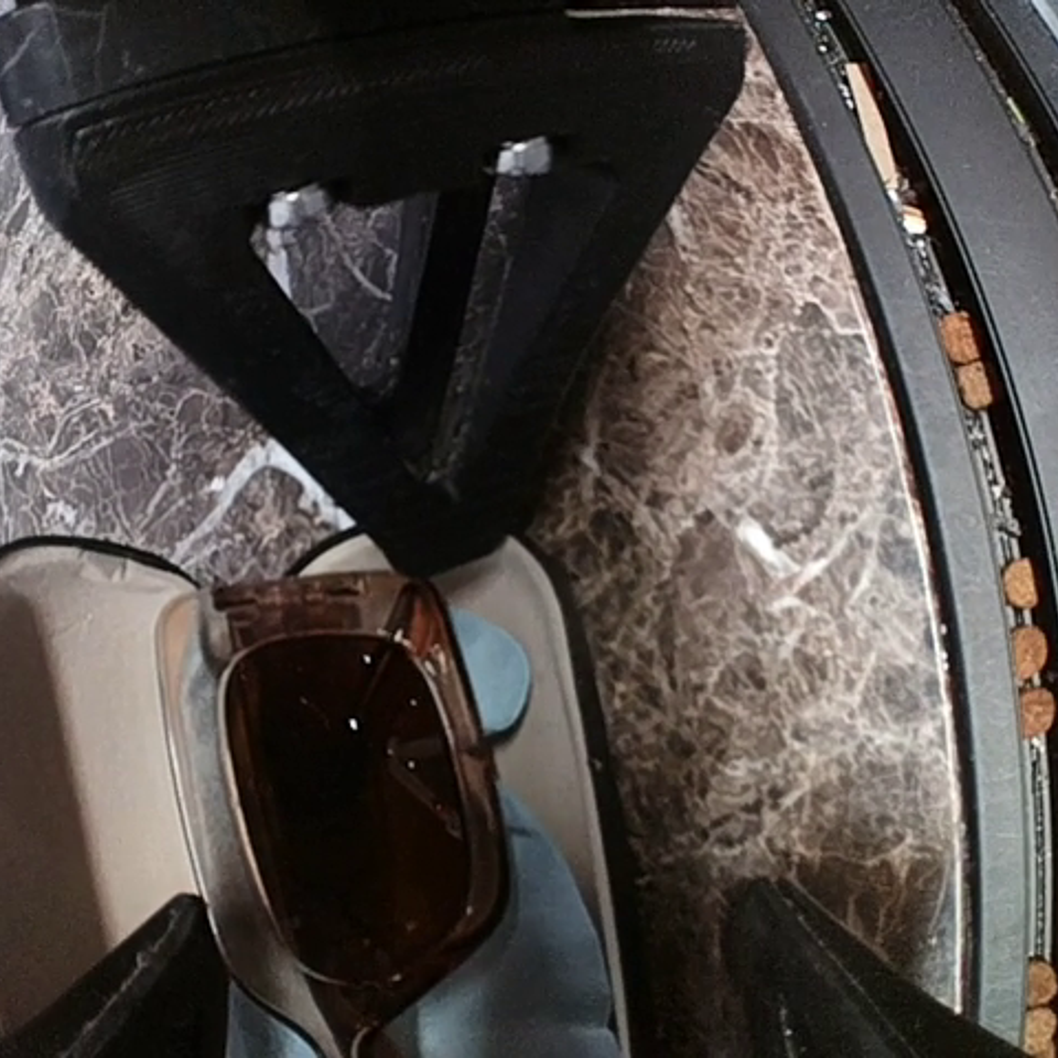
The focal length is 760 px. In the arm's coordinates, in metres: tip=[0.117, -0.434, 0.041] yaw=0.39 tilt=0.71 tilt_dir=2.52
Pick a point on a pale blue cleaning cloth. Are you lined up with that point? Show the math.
Pale blue cleaning cloth: pixel (527, 997)
Spot straight below the gripper: (505, 919)
Error right in the image ~ 0.002 m
Error up in the image ~ -0.013 m
Image right, in the arm's axes = (cos(yaw), sin(yaw)) = (cos(0.39), sin(0.39)) = (0.925, 0.380)
Image up, in the arm's axes = (-sin(yaw), cos(yaw)) = (-0.380, 0.925)
Move = error right * image right + error up * image up = 0.002 * (0.925, 0.380) + (-0.013) * (-0.380, 0.925) = (0.007, -0.011) m
Goal = tip + move = (0.117, -0.434) + (0.007, -0.011) = (0.124, -0.445) m
Distance to move = sqrt(0.007**2 + (-0.011)**2) = 0.013 m
Lined up (within 0.02 m)? 0.013 < 0.02, so yes
